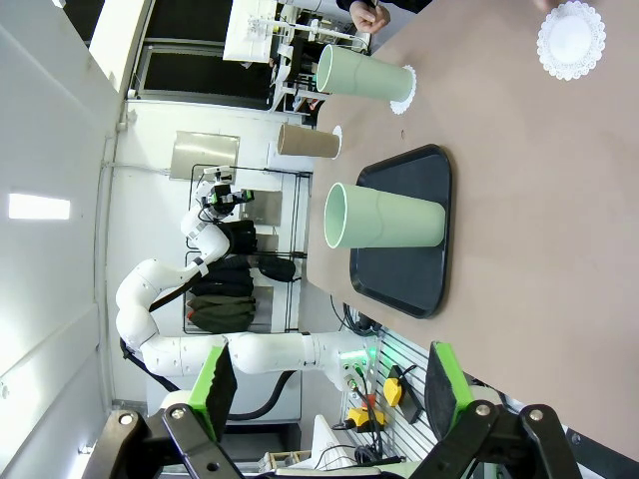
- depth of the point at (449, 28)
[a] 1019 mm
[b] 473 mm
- b
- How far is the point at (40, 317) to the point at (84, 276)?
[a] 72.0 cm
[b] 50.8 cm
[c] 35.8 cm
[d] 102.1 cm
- d
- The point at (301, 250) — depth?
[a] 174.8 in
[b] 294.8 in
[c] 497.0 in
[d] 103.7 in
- a
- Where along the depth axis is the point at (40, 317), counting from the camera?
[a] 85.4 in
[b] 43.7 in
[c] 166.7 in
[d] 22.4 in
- a
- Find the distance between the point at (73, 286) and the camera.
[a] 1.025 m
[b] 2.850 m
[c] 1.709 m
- b
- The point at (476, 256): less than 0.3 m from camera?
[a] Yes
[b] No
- b
